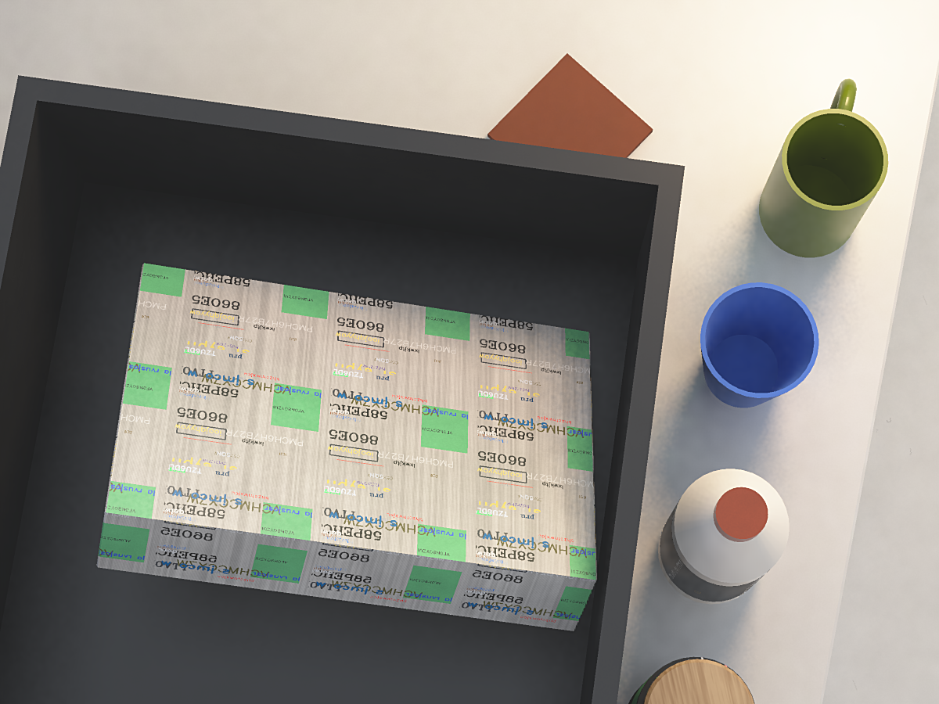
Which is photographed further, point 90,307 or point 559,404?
point 90,307

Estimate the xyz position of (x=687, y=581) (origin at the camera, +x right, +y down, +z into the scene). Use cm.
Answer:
(13.4, 14.1, 137.3)

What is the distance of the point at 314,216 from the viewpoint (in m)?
1.483

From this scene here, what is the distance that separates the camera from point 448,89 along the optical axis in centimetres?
150.6

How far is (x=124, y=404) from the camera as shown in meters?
1.302

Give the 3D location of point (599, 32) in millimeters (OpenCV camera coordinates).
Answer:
(88, -217, 1514)

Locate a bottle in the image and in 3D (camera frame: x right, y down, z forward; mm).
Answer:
[723, 536], at (146, 106, 1283)

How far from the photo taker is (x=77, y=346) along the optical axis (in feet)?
4.804

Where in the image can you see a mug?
(827, 175)

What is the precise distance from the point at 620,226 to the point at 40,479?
16.07 inches

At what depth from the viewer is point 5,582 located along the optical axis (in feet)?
4.654

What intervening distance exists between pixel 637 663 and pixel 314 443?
26.8cm

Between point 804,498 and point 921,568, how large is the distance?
0.670 metres

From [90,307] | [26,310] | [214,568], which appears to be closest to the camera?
[214,568]

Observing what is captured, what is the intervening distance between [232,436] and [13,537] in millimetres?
207

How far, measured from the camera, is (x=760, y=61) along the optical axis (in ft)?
4.954

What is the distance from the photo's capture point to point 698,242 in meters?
1.482

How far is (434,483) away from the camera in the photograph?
1.312 metres

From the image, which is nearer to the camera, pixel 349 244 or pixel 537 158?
pixel 537 158
